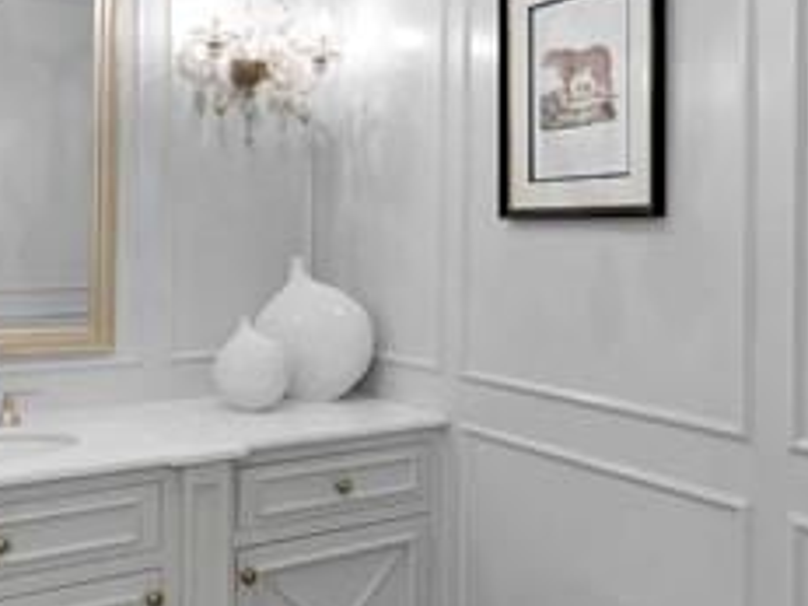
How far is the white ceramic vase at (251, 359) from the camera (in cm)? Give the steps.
Edge pixels: (247, 318), (247, 412)
Real size ≈ 25.1 cm
Size in the image = 412 - 318 = 94 px
Focal length ≈ 1000 px
Distance from the camera = focal length × real size / size in the image = 1000 × 25.1 / 94 = 267.0 cm
